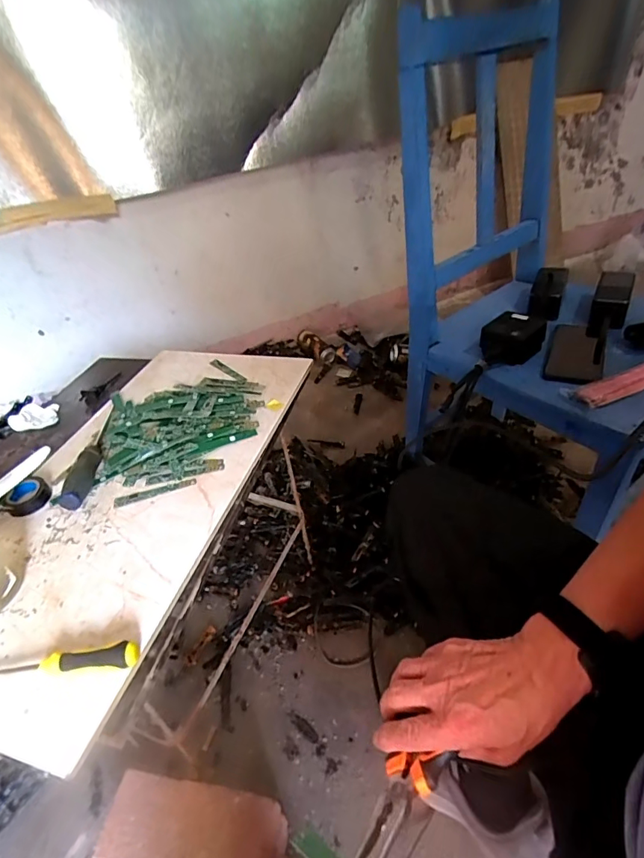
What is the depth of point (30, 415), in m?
0.743
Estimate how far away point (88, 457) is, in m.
0.622
